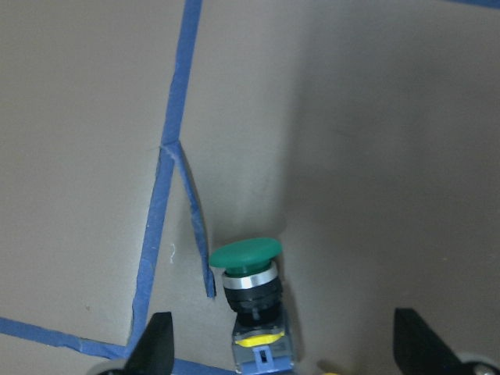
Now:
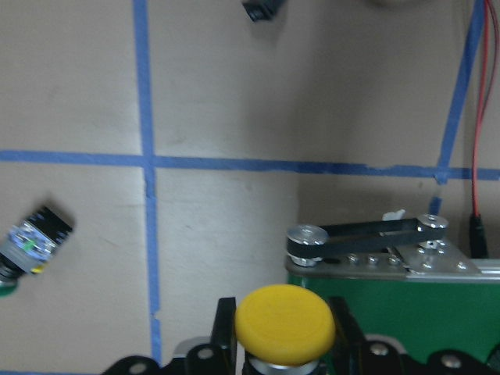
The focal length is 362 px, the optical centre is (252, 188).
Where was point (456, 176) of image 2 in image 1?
out of view
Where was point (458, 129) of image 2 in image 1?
out of view
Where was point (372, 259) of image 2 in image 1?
out of view
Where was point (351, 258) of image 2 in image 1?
out of view
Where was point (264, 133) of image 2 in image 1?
out of view
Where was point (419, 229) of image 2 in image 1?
out of view
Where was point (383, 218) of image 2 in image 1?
out of view
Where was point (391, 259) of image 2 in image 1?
out of view
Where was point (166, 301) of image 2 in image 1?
out of view
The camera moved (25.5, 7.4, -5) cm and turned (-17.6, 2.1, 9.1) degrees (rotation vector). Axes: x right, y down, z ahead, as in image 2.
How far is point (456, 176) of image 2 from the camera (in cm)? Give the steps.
In image 1: out of view, so can't triangulate
Depth by eye ≈ 29.8 cm
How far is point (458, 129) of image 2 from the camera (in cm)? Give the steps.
In image 1: out of view, so can't triangulate
Depth by eye ≈ 28.4 cm
